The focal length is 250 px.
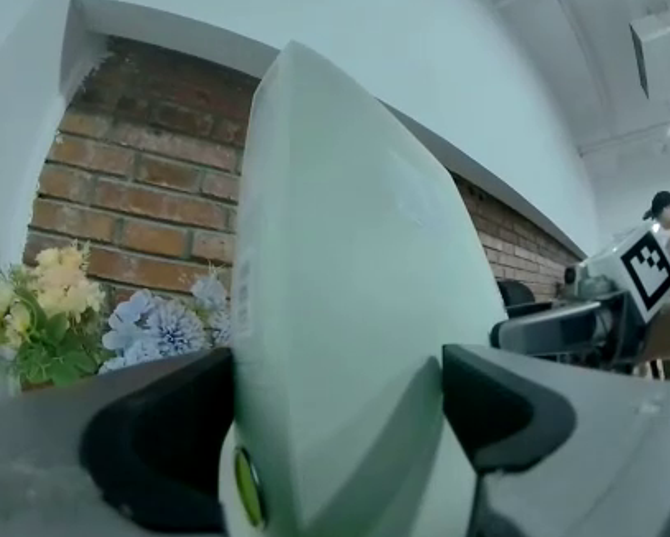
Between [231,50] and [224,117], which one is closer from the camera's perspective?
[231,50]

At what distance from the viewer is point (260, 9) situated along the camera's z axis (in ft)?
0.927

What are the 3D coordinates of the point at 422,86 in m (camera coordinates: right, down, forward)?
(0.220, -0.442, 0.489)

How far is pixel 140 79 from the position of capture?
1.040 ft

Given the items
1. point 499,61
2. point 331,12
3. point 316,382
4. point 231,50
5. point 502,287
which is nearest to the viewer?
point 316,382

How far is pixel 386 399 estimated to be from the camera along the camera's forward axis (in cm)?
7.4

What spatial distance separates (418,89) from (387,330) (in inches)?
24.67

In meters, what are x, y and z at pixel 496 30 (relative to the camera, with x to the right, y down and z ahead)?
(0.958, -1.331, 0.872)

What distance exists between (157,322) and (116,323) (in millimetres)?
49

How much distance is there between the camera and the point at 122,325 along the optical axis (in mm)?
212

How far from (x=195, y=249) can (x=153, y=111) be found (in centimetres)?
27.7

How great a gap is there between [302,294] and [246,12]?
50.0 cm

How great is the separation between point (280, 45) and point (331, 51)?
106 mm

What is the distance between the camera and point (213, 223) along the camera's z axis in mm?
416

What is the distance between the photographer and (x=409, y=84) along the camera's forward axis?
0.465 meters

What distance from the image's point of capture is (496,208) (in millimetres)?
941

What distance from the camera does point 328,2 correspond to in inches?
13.68

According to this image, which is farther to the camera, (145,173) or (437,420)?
(145,173)

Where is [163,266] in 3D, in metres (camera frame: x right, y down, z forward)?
(-0.290, 0.005, 0.376)

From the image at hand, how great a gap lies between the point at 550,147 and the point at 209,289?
1.881 meters

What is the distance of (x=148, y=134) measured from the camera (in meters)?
0.344

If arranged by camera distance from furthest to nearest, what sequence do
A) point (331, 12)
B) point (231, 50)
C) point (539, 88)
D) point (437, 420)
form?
point (539, 88) → point (331, 12) → point (231, 50) → point (437, 420)

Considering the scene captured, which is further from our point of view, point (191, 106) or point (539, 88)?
point (539, 88)
